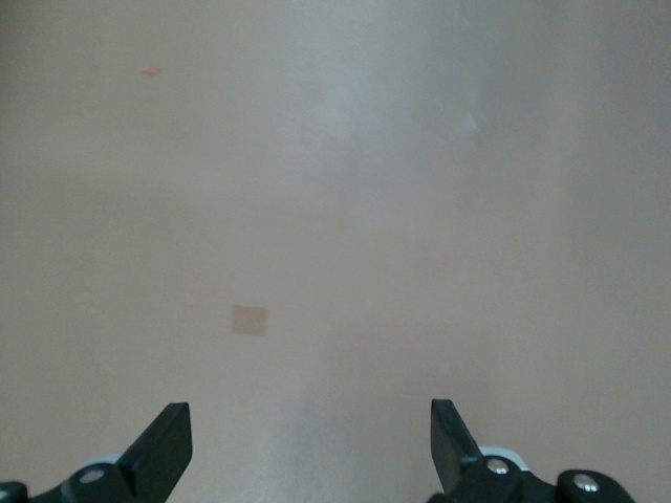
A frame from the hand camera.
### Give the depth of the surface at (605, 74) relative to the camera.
The surface at (605, 74) sits 32.3 cm from the camera.

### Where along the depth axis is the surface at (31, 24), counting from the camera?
From the lens, the surface at (31, 24) is about 35.8 cm away.

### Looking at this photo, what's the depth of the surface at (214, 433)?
The picture puts the surface at (214, 433) at a depth of 33.8 cm.

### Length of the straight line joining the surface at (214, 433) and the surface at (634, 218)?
Between the surface at (214, 433) and the surface at (634, 218), the distance is 38.3 cm.

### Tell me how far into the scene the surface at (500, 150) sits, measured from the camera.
The surface at (500, 150) appears at a camera distance of 32.8 cm.

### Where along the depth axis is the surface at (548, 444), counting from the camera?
The surface at (548, 444) sits 32.0 cm from the camera.

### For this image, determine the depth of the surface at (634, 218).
From the lens, the surface at (634, 218) is about 31.9 cm away.

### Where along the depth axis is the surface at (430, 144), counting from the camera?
The z-distance from the camera to the surface at (430, 144) is 33.2 cm.

